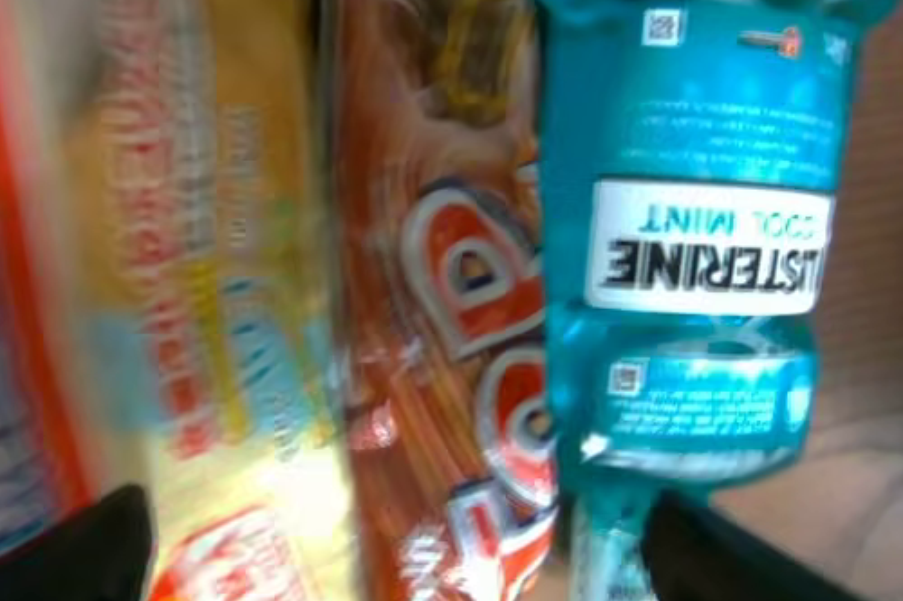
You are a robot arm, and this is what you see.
**Question:** If the image is split into two equal columns numbered 0 and 1 from the left, which holds the white label seen at (710,246), column 0 or column 1?
[A] column 0
[B] column 1
**Answer:** B

**Question:** If this photo were rotated 360 degrees, which side would the teal bottle seen at (699,403) be on, left or right?
[A] left
[B] right
**Answer:** B

**Question:** After exchanging the two side halves of this picture, would the left half contain the teal bottle seen at (699,403)?
[A] yes
[B] no
**Answer:** A

